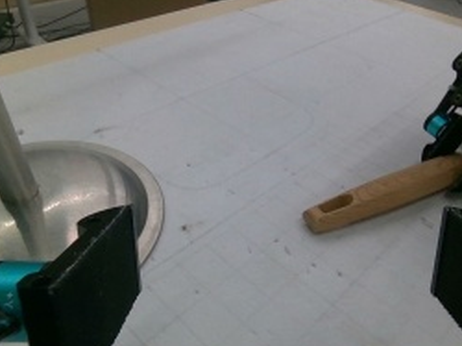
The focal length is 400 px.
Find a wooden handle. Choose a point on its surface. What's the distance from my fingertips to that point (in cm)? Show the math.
Where the fingertips would meet: pixel (281, 235), depth ≈ 11.4 cm
Wooden handle: pixel (385, 195), depth ≈ 23.8 cm
Ahead = object depth - fingertip depth = 23.8 - 11.4 = 12.4 cm
Right of the fingertips ≈ 7.2 cm
Down from the fingertips ≈ -1.6 cm
Distance = √(ahead² + right² + down²) = √(12.4² + 7.2² + (-1.6)²) = 14.4 cm
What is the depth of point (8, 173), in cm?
19.6
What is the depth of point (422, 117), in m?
0.342
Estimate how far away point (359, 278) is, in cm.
21.3
